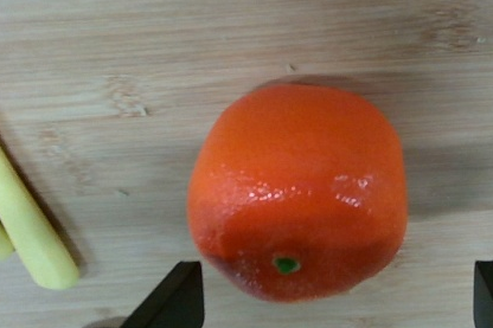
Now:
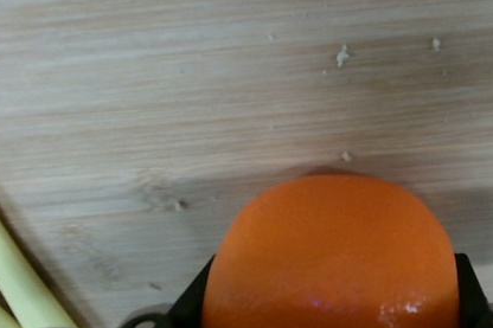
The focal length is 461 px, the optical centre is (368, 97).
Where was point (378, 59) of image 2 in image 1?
out of view
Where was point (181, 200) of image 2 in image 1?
[146, 107]
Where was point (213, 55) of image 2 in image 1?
out of view
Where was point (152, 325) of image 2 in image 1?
on the gripper
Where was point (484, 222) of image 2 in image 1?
[411, 134]
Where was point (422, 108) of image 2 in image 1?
[352, 24]
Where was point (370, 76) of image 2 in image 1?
out of view
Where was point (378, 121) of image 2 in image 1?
[315, 35]
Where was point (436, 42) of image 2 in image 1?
out of view
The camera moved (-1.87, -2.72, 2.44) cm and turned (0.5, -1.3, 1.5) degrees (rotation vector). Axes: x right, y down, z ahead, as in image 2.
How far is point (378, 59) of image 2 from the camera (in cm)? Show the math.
In image 1: out of view, so can't triangulate
Estimated depth ≈ 12.9 cm
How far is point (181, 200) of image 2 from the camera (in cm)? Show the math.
In image 1: (146, 107)
Lens distortion: small
With the camera's turn undone = (146, 107) rotated by (-0.5, 1.3, -1.5) degrees = (159, 117)
Disparity in y = 117 − 200 = -83 px
Pixels from centre = 117 − 97 = 20 px
Depth = (focal length × move down − pixels from centre × move ahead) / disparity = (461 × (-2.72) − 20 × 2.44) / (-83) = (-1253.92 − 48.8) / (-83) = -1302.72 / (-83) = 15.7 cm
